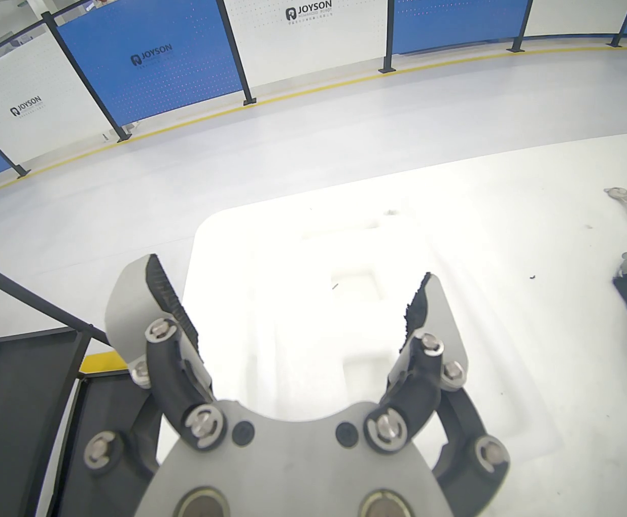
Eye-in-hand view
Please report the distance between the lens and pixel (179,141).
~2.16 metres
Which is nearer in depth, pixel (79,61) or pixel (487,252)?
pixel (487,252)
Range to pixel (402,143)?
~1.60 metres
